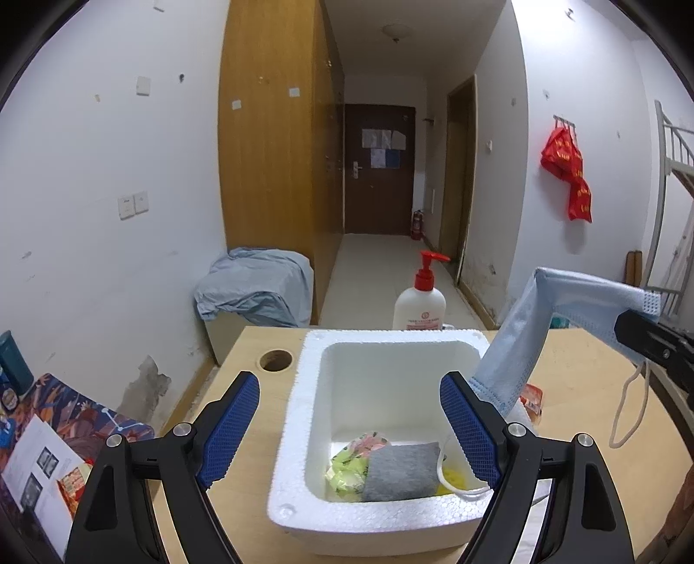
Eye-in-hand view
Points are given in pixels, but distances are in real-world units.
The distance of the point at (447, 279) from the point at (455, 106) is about 191 cm.
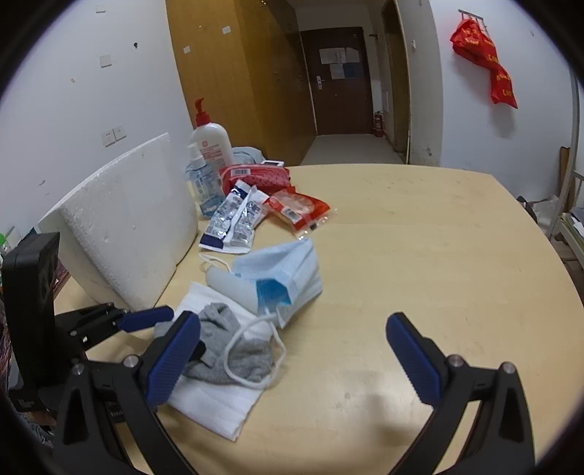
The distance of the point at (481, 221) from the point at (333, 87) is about 390 cm.
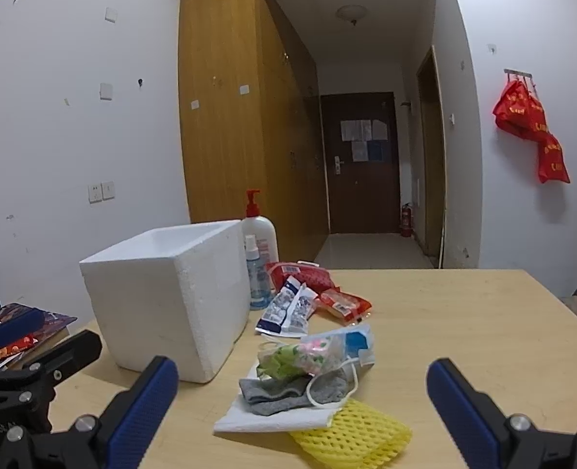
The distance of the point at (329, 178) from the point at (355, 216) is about 66 cm.
